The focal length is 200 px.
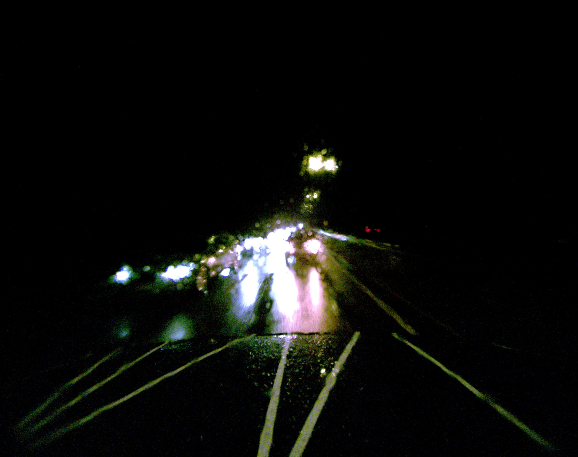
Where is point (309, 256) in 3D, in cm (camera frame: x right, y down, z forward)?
(89, 118, 917)

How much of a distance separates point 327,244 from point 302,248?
27.4 ft

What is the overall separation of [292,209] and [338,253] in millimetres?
4708

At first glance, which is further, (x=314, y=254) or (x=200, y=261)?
(x=314, y=254)

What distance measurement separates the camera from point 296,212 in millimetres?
8857

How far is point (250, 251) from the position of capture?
1200 centimetres

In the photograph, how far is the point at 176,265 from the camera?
4.83m

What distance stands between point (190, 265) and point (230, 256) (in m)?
2.31

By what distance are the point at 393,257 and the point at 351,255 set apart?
323 centimetres

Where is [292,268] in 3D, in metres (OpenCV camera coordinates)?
(0.08, 1.59, 8.49)

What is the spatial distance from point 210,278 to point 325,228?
2421 centimetres

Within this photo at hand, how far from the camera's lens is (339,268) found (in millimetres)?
7880

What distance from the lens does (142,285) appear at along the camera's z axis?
427 centimetres

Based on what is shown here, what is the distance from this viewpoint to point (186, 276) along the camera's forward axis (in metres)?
4.63

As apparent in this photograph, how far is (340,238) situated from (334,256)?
17.9 ft

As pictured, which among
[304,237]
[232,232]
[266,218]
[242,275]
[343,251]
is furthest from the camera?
[266,218]

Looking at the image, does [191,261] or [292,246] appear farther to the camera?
[292,246]

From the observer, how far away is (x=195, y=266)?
4.99 metres

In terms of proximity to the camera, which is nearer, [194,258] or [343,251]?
[194,258]

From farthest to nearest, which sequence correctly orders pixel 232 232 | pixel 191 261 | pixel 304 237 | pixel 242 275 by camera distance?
pixel 232 232 > pixel 304 237 > pixel 242 275 > pixel 191 261

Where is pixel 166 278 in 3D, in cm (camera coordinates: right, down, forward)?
(-267, 102, 439)

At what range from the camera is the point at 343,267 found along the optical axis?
8.01 m

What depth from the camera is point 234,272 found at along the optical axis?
765 cm
